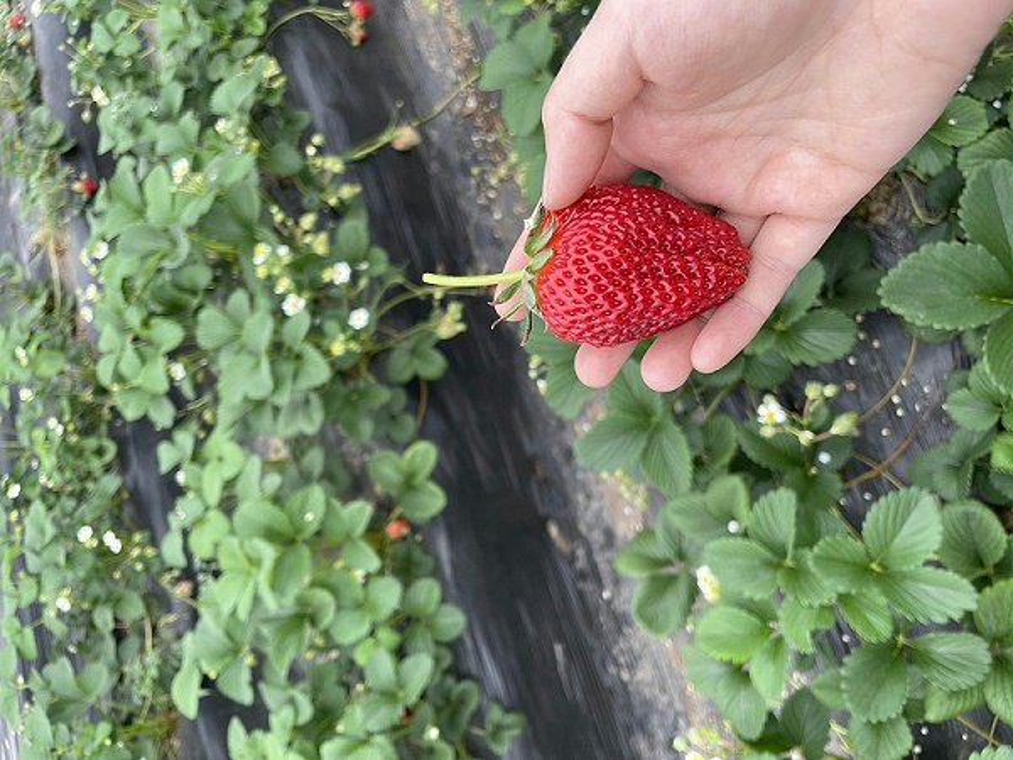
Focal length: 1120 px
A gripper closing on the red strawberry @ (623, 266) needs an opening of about 2 in.
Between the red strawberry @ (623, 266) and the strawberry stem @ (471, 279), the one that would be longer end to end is the red strawberry.
